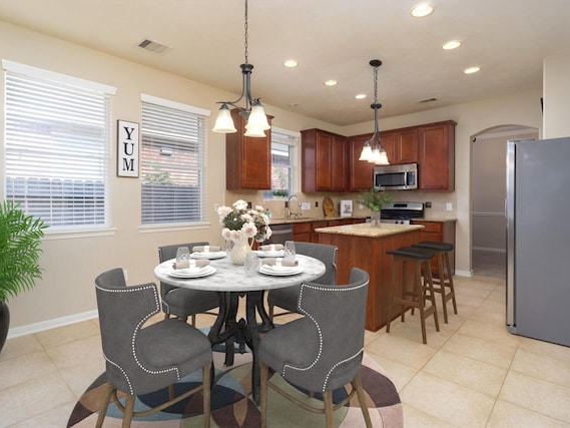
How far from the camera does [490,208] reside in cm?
797

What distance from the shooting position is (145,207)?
3.80m

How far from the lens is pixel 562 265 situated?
2868 millimetres

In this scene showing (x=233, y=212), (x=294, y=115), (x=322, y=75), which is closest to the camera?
(x=233, y=212)

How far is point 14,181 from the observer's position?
9.44 ft

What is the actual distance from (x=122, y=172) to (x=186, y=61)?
1.43 meters

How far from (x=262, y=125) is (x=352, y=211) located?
462cm

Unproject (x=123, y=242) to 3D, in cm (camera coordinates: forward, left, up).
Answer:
(356, 181, -31)

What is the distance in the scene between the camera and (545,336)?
9.70 feet

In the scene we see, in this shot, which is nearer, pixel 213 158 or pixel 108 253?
pixel 108 253

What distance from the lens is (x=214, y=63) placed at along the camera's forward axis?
363 centimetres

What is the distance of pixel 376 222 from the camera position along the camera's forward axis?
3.74 metres

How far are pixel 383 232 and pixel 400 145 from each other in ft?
9.80

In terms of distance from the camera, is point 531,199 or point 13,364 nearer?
point 13,364

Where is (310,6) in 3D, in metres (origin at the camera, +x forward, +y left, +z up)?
(2.59, -0.20, 1.66)

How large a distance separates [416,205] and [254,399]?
470 cm

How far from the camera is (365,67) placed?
3785 mm

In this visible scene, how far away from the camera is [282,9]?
8.59 feet

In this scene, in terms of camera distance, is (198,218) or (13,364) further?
(198,218)

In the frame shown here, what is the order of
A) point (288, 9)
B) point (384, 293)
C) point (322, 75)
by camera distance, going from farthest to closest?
point (322, 75)
point (384, 293)
point (288, 9)

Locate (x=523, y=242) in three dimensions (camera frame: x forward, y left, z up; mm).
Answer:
(3033, -2181, -257)

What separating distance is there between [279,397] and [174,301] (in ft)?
3.14

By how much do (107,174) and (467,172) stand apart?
5.23m
